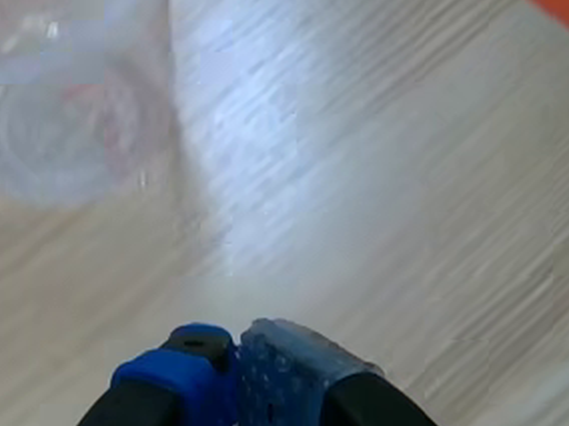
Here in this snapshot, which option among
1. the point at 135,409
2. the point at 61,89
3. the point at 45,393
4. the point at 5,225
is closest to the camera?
the point at 135,409

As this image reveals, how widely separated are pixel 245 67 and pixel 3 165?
3.44 inches

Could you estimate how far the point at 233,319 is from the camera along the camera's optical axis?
23.4cm

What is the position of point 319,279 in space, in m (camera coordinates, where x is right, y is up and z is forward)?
(0.010, -0.020, 0.240)

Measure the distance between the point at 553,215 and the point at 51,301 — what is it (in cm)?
15.4

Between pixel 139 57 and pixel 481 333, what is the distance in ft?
0.474

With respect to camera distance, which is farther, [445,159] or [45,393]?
[445,159]

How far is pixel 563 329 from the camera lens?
0.769 feet

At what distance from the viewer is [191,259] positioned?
0.243 meters

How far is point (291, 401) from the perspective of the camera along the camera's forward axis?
0.111 meters

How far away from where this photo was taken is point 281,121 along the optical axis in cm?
26.4

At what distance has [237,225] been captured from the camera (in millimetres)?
248

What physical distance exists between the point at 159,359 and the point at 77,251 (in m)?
0.141

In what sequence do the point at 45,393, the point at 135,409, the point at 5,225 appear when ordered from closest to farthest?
1. the point at 135,409
2. the point at 45,393
3. the point at 5,225

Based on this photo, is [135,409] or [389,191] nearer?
[135,409]

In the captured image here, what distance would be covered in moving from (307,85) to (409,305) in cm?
8.2

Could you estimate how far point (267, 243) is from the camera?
0.245 metres

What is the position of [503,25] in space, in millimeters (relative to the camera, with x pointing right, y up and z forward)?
(71, 61, 280)

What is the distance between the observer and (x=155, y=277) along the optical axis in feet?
0.787

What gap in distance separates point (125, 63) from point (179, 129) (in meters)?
0.033

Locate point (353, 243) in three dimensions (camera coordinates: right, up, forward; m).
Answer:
(0.021, -0.010, 0.246)

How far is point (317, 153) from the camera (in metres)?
0.259

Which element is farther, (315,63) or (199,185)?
(315,63)
